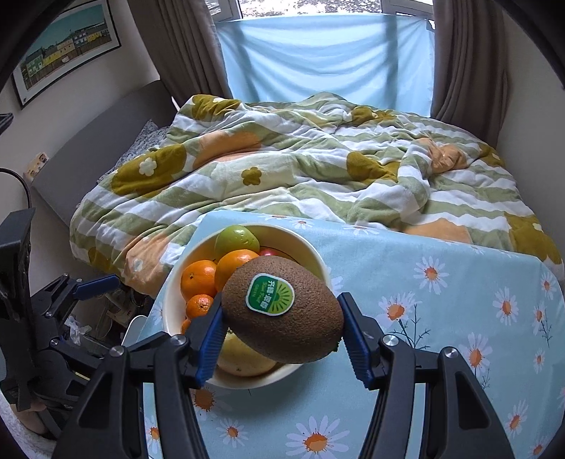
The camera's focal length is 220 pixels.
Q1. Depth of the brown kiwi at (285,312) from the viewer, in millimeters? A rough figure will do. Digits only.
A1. 88

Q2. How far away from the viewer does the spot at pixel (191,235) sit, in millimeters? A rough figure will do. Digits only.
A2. 606

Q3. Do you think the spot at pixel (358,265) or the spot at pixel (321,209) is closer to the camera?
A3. spot at pixel (358,265)

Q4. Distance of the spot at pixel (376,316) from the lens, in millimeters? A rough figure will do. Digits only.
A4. 219

